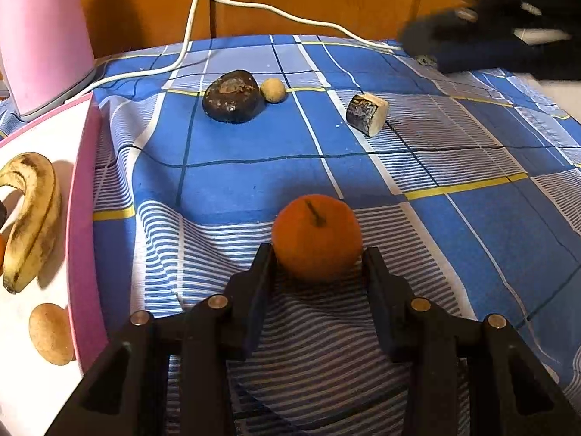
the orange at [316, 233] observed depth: 4 in
